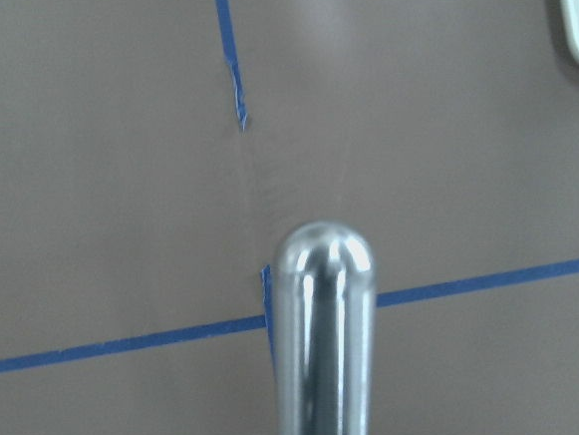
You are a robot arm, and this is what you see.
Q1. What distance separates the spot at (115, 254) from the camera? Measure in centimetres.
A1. 37.8 centimetres

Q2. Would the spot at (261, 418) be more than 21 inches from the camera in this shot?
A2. Nope

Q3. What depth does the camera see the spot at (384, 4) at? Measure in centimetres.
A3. 37.6 centimetres

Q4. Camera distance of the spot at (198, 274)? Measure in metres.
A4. 0.375 metres

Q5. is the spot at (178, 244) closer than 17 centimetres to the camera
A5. Nope

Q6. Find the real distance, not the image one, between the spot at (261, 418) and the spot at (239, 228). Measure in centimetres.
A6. 15.6 centimetres

